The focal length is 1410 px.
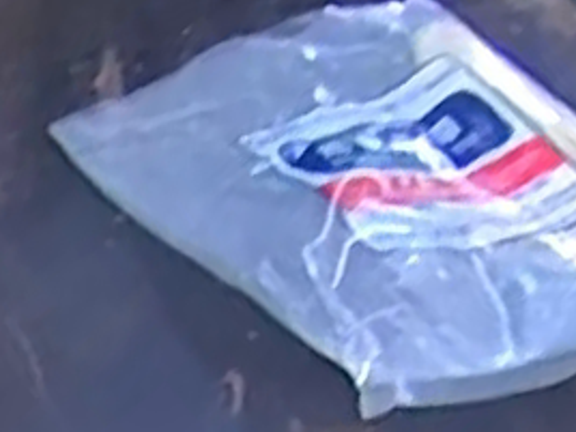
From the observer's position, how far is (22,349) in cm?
55.3

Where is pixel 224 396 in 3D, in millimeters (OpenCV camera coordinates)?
(-24, 69, 541)

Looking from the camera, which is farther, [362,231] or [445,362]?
[362,231]

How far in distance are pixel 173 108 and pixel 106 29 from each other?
0.062 meters

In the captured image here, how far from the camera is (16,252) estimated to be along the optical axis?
594 mm

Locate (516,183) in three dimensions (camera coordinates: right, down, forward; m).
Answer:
(0.097, -0.014, 0.607)

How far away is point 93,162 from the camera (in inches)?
24.33

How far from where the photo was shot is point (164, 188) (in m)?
0.594

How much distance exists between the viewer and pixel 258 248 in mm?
540

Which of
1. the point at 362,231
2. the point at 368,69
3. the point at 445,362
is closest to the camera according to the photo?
the point at 445,362

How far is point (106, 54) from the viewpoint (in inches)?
26.83

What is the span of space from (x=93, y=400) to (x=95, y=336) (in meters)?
0.033

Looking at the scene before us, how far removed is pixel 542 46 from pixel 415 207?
195 mm

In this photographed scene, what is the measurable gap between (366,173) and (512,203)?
0.060 metres

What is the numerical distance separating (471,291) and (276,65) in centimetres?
18.8

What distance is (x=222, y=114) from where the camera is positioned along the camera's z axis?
0.648m

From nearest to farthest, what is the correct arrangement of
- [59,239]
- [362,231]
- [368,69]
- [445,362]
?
[445,362] < [362,231] < [59,239] < [368,69]

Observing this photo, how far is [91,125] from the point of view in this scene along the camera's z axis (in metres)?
0.648

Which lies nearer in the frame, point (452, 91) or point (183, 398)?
point (183, 398)

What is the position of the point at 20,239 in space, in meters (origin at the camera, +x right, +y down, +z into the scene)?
(-0.115, 0.010, 0.600)

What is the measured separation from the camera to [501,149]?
24.04 inches

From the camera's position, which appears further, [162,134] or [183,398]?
[162,134]

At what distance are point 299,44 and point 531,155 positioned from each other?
130 mm
